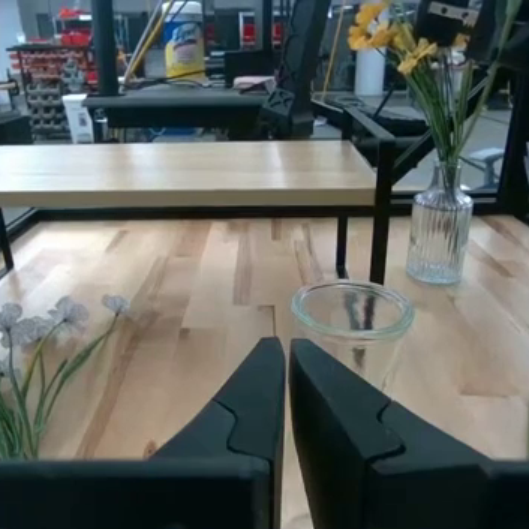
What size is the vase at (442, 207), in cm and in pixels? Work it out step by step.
True size ≈ 12.8 cm
Edges: (432, 282), (449, 163)
Size in the image = √((449 − 432)² + (282 − 163)²) = 120 px
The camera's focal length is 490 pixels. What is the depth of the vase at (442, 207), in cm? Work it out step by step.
Depth = focal length × true size / size in the image = 490 × 12.8 / 120 = 52.3 cm
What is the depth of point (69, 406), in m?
0.383
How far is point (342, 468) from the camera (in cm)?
6.7
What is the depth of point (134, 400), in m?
0.391
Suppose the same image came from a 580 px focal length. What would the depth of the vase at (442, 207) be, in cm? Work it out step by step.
Depth = focal length × true size / size in the image = 580 × 12.8 / 120 = 61.9 cm
